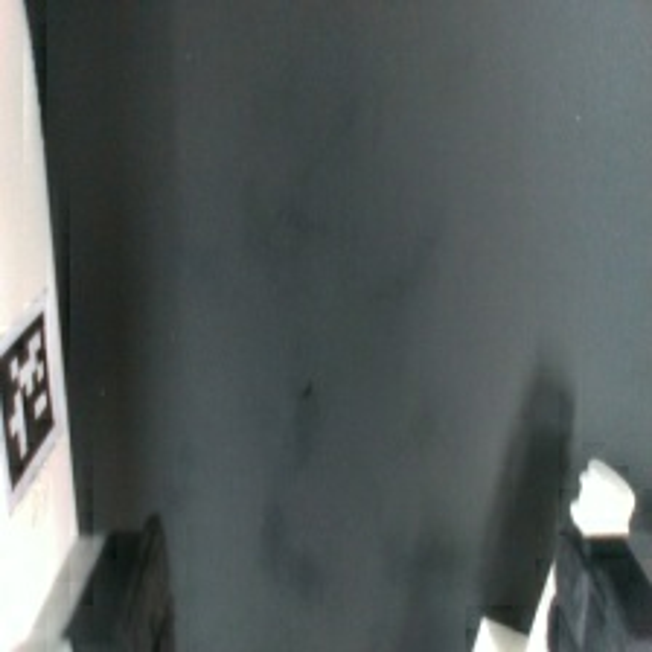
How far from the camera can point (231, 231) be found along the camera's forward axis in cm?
13.1

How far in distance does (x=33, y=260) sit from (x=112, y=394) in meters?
0.03

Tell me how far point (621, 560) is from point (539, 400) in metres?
0.07

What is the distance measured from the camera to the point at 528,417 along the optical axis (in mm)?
145

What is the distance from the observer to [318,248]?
132mm

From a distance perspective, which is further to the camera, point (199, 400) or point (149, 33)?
point (199, 400)

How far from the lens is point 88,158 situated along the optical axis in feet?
0.41

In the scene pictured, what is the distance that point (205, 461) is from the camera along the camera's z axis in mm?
145

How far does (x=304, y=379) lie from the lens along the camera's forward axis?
0.460 ft

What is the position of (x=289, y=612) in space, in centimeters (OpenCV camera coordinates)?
(-1.4, 5.6, 15.7)

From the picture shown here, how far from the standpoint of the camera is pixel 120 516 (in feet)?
0.48

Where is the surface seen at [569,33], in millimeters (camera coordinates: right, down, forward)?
(63, -43, 123)

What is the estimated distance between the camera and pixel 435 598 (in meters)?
0.16

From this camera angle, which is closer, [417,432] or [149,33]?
[149,33]

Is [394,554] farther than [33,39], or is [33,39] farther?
[394,554]

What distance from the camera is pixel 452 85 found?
0.12m

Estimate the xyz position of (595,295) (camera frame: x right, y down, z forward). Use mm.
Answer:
(79, -4, 137)

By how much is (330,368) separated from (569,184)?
0.07 metres

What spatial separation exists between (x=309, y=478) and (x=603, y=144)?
10.2 cm

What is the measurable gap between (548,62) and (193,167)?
3.84 inches

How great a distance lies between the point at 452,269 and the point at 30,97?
11.7 centimetres
